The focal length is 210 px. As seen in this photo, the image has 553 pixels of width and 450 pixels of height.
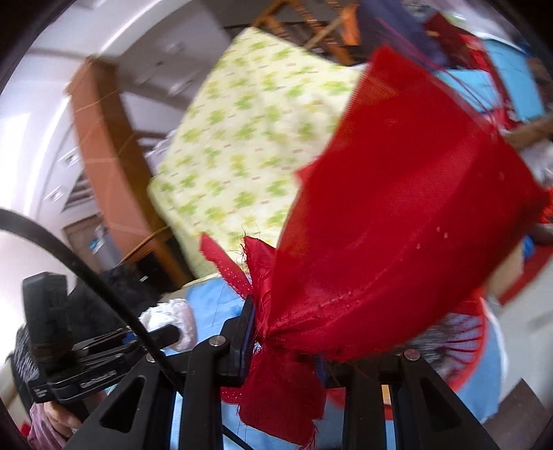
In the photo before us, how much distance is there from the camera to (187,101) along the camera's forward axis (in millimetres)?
3064

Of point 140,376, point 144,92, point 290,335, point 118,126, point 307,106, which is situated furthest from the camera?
point 144,92

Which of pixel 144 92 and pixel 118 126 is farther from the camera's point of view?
pixel 144 92

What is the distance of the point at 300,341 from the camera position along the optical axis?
0.085m

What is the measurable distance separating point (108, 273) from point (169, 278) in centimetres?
45.4

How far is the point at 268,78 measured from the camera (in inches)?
31.90

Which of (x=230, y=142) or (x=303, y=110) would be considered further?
(x=230, y=142)

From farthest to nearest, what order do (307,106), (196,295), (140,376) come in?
(196,295)
(307,106)
(140,376)

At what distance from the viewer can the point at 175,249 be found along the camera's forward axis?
1289 mm

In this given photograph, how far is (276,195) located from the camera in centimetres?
114.1

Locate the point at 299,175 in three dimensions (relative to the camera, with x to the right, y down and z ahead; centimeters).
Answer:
(3.8, -13.4, 40.0)

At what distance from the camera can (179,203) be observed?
1.230 meters

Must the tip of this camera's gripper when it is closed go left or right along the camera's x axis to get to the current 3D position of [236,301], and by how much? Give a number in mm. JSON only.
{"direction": "left", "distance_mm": 177}

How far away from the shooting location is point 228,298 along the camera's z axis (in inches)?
34.26

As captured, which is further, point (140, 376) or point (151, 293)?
point (151, 293)

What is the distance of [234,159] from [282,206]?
0.391 metres

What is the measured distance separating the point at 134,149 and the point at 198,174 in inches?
25.50

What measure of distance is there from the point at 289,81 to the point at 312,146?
0.331 m

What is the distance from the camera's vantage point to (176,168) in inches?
47.21

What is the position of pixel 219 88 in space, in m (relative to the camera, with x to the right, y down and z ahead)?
(-0.369, -0.951, 1.009)

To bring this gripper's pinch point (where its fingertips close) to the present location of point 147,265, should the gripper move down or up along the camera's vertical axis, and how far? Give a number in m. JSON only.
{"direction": "down", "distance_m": 0.109}

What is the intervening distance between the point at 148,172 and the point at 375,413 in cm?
170.6

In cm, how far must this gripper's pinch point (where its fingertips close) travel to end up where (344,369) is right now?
6.6

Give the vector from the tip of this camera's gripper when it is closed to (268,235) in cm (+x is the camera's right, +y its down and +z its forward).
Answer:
(-6.4, -7.9, 98.0)

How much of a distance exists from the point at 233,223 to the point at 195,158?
482mm

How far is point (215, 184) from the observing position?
118.1 centimetres

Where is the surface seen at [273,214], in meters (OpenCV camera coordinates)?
(-0.037, -0.162, 1.144)
